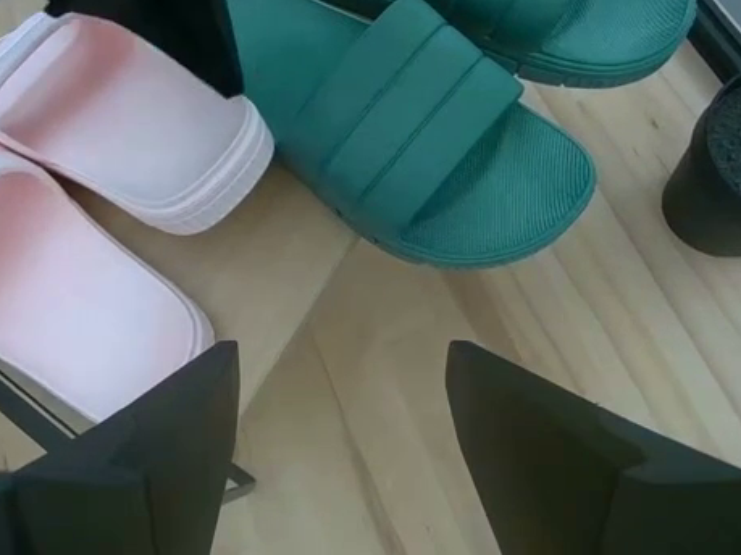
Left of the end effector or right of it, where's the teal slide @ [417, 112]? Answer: right
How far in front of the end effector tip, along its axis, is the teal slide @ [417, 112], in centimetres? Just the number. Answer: 15
